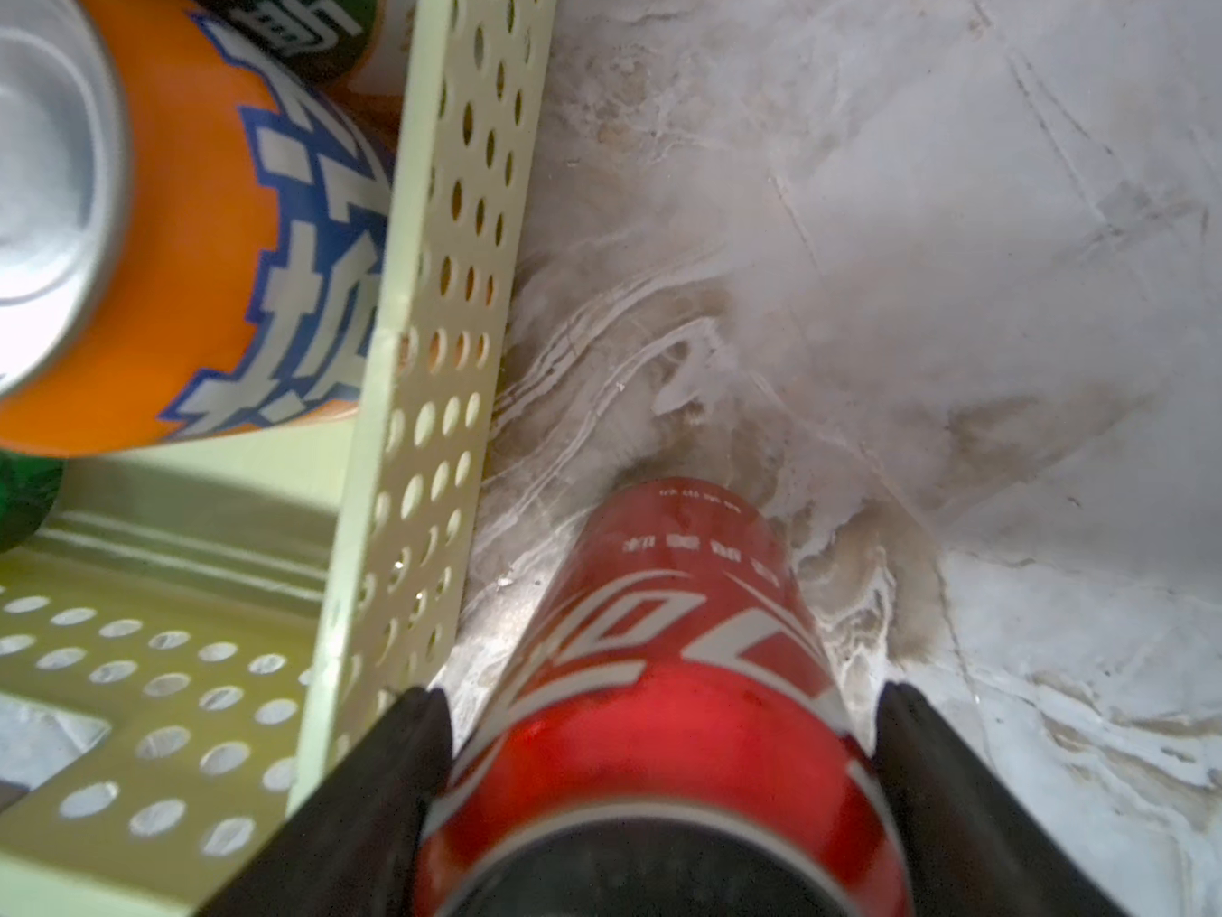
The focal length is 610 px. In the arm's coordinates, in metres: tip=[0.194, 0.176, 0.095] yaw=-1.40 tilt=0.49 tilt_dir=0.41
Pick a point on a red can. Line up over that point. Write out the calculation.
Red can: pixel (660, 779)
Where the gripper would land: (700, 560)
Gap right in the image ≈ 0.002 m
Gap up in the image ≈ 0.007 m, after correcting for the viewing angle (in raw pixels, the point is below the landing spot)
Image right, in the arm's axes = (cos(yaw), sin(yaw)) = (cos(-1.40), sin(-1.40)) = (0.170, -0.985)
Image up, in the arm's axes = (-sin(yaw), cos(yaw)) = (0.985, 0.170)
Move = gap right * image right + gap up * image up = 0.002 * (0.170, -0.985) + 0.007 * (0.985, 0.170) = (0.007, -0.001) m
Target = tip + move = (0.194, 0.176) + (0.007, -0.001) = (0.201, 0.175) m
Length of the move = sqrt(0.007^2 + (-0.001)^2) = 0.007 m
Lined up before moving (within 0.02 m)? 0.007 < 0.02, so yes
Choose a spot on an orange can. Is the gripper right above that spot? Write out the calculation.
Orange can: pixel (100, 226)
Where the gripper would land: (700, 560)
Gap right in the image ≈ -0.061 m
Gap up in the image ≈ 0.065 m
Image right, in the arm's axes = (cos(yaw), sin(yaw)) = (cos(-1.40), sin(-1.40)) = (0.170, -0.985)
Image up, in the arm's axes = (-sin(yaw), cos(yaw)) = (0.985, 0.170)
Move = gap right * image right + gap up * image up = -0.061 * (0.170, -0.985) + 0.065 * (0.985, 0.170) = (0.054, 0.071) m
Target = tip + move = (0.194, 0.176) + (0.054, 0.071) = (0.248, 0.247) m
Length of the move = sqrt(0.054^2 + 0.071^2) = 0.089 m
Lined up (within 0.02 m)? 0.089 >= 0.02, so no
